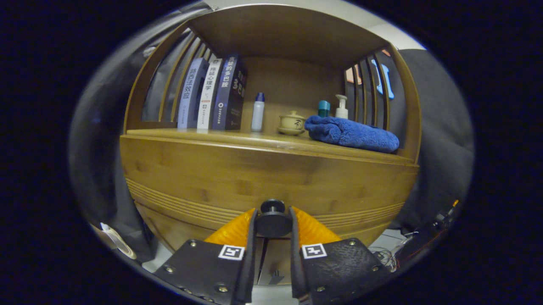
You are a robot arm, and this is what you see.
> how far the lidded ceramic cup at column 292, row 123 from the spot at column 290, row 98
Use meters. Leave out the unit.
0.166
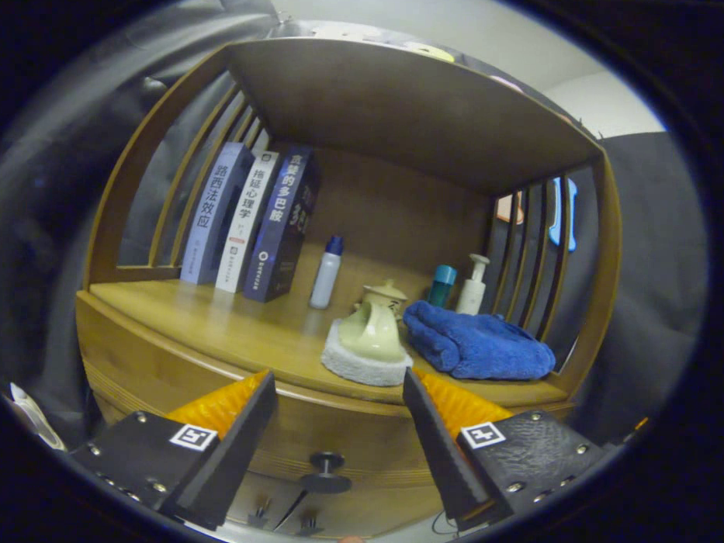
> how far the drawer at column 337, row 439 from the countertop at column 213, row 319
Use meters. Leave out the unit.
0.166
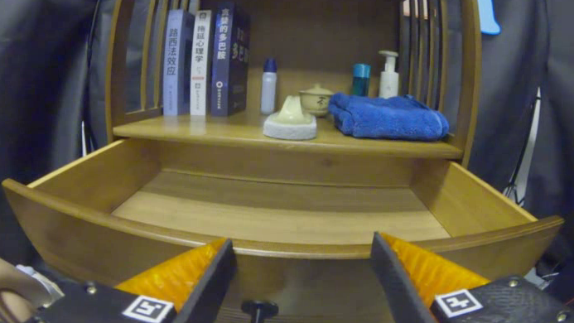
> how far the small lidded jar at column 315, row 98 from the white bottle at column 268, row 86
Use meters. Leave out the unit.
0.108
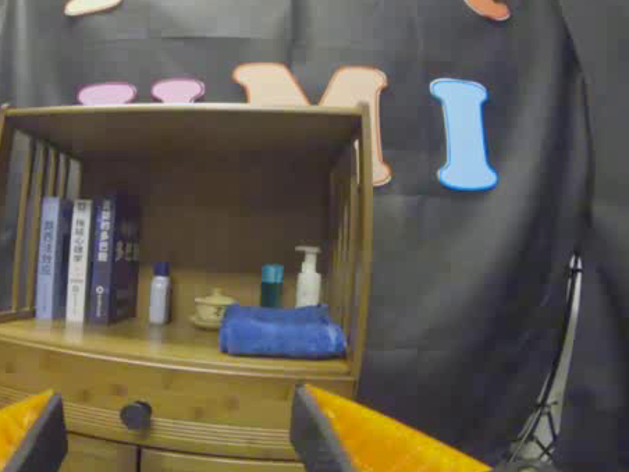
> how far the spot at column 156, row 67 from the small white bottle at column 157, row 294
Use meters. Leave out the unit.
0.628
